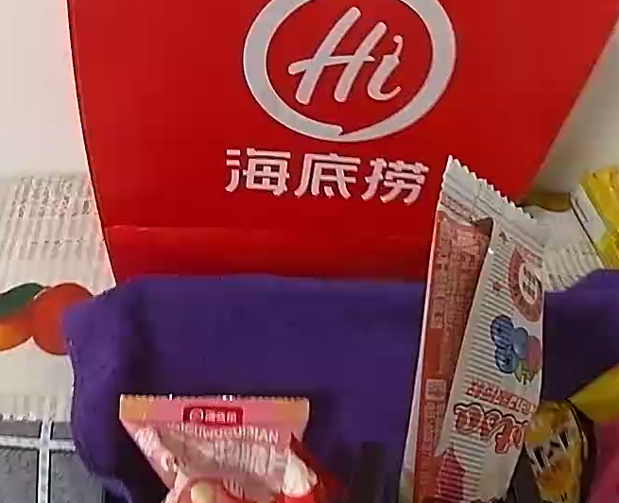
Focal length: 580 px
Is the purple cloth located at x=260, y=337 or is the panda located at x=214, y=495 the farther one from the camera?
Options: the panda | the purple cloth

the purple cloth

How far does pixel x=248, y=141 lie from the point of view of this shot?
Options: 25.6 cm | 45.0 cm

25.6 cm

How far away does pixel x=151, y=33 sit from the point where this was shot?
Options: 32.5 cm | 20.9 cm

20.9 cm

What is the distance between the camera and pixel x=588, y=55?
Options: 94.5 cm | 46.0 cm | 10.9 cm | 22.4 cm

22.4 cm

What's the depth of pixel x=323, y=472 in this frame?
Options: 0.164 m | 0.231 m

0.231 m

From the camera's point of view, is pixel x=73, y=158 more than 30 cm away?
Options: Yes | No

Yes

